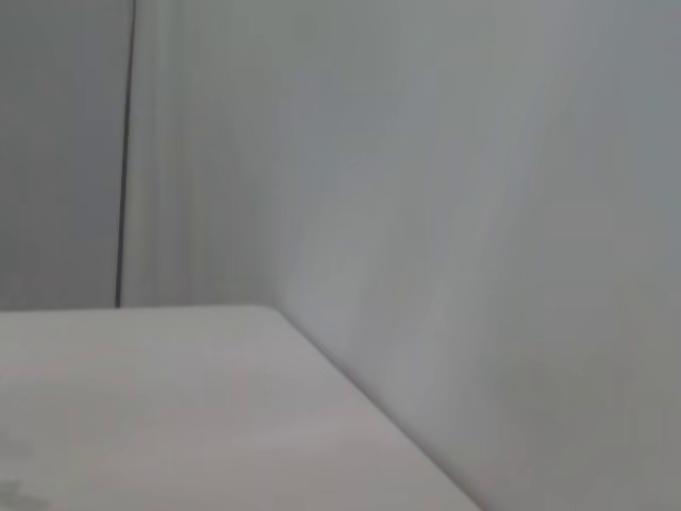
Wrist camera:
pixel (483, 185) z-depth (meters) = 0.54
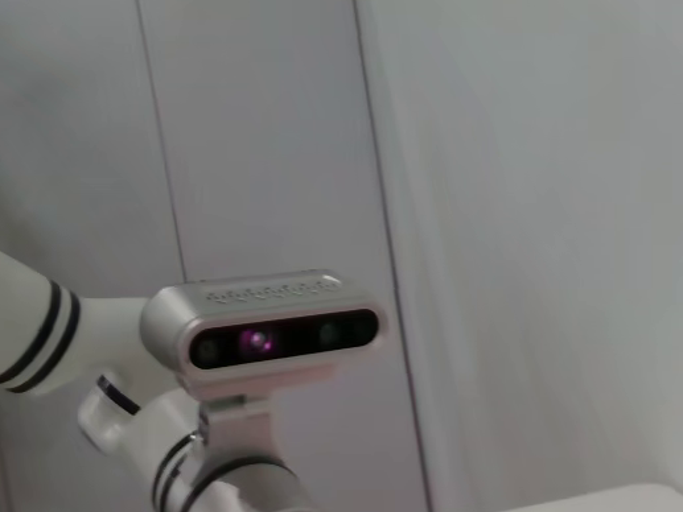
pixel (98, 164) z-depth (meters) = 1.84
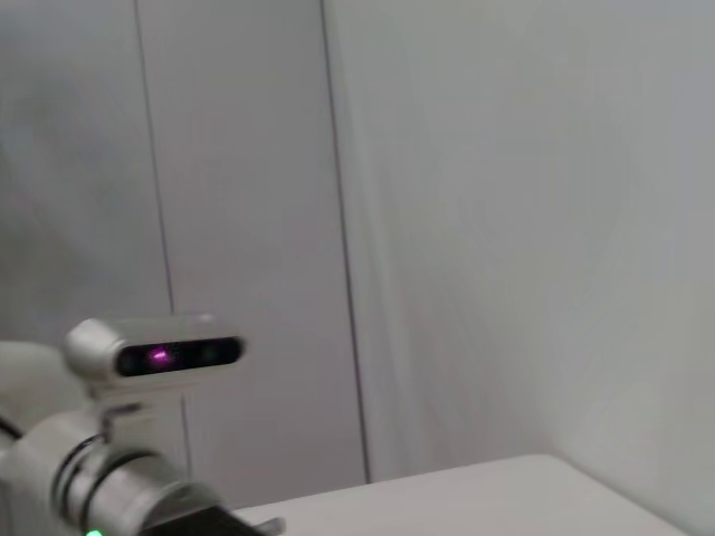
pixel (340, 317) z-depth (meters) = 2.01
